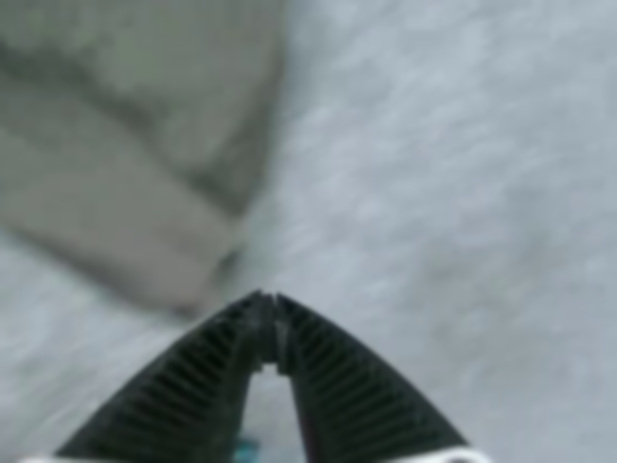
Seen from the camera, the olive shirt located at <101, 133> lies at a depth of 0.207 metres.
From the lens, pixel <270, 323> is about 0.125 metres away.
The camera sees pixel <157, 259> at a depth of 0.228 metres.
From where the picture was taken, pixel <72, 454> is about 0.079 metres away.
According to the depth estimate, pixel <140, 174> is 0.214 metres from the camera.
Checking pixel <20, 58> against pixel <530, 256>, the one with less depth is pixel <20, 58>.
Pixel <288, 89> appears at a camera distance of 0.218 metres.
